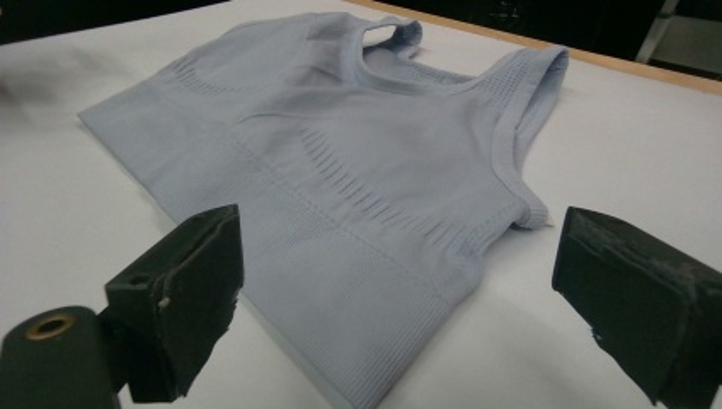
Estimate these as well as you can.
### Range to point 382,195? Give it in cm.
20.3 cm

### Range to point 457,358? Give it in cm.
14.9 cm

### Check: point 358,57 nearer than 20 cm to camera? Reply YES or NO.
NO

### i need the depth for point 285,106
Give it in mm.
241 mm

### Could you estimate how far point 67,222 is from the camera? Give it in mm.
209 mm

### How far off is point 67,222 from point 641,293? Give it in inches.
10.3 in

